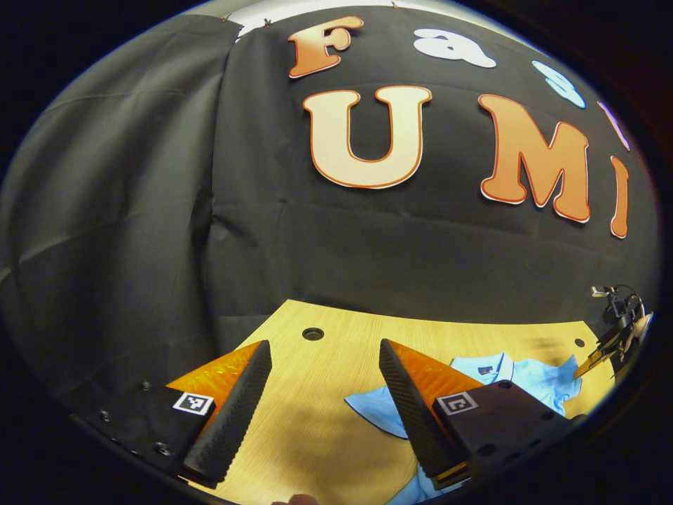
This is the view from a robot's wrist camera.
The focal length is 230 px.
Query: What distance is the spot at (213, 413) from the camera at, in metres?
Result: 0.056
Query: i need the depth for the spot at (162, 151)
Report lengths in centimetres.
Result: 35.5
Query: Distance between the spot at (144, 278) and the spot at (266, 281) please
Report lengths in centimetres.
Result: 31.9
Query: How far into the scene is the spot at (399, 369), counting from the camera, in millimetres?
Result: 101
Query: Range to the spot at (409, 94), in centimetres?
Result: 33.2
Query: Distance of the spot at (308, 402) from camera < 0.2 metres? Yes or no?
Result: no
